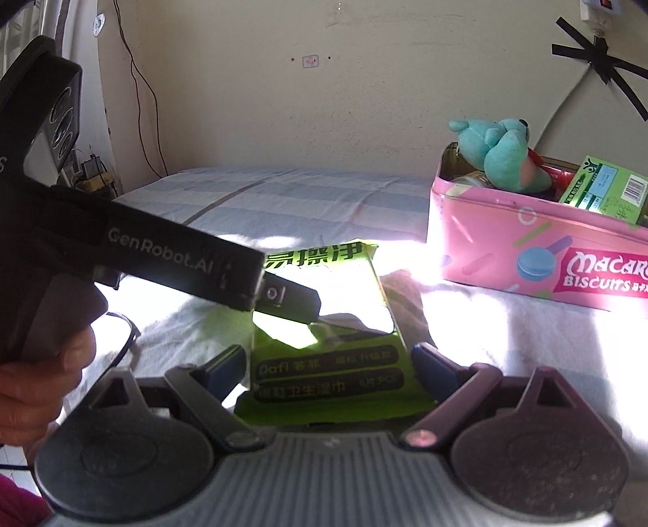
Please report the distance between the lens and the green wipes pack at (324,324). -> I'd estimate 131 millimetres.
Please report the distance between the lens and point (139,287). -> I'd estimate 232 millimetres.
Please report the distance between the lens and point (97,185). -> I'd estimate 621 millimetres.
Please report the distance between the lens and point (262,145). -> I'd estimate 584 millimetres.
